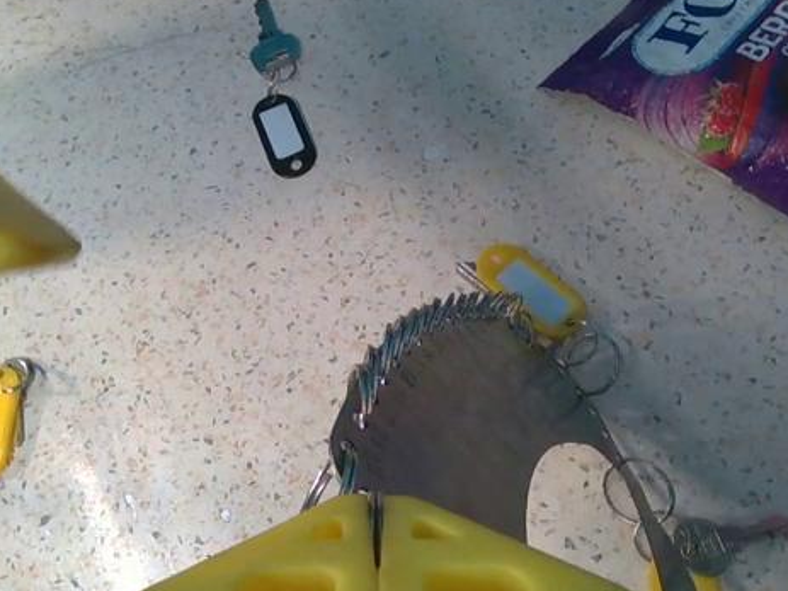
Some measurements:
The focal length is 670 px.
Report the vector from the camera to the small blue key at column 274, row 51 as three numbers in cm, with axes x right, y forward, z up. Answer: [-4.9, 34.1, 11.9]
